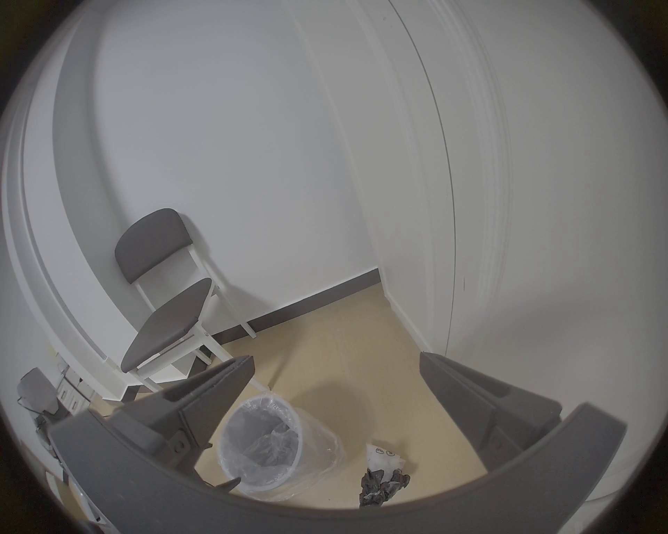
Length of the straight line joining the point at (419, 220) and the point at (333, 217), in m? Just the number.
0.543
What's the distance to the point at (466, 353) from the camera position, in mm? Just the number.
259
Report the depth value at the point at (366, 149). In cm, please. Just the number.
33.6
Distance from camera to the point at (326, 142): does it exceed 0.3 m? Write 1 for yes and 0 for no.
1
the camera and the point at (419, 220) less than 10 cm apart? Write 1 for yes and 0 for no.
0
